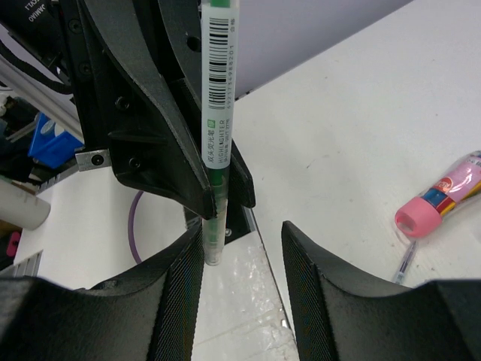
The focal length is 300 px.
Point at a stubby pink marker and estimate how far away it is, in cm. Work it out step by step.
Pixel: (443, 195)
Opposite edges: (434, 184), (454, 207)
Apparent span = sqrt((454 - 434)^2 + (207 - 184)^2) = 30 px
Real span ≈ 3.5 cm
Distance from the camera = focal length * real span / apparent span = 300 * 3.5 / 30 = 35.0 cm
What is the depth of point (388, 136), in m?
0.464
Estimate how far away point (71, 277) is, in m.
0.597
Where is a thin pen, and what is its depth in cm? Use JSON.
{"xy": [406, 259], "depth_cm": 36.2}
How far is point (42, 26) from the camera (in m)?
0.183
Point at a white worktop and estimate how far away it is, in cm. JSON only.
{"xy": [361, 113], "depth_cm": 51.1}
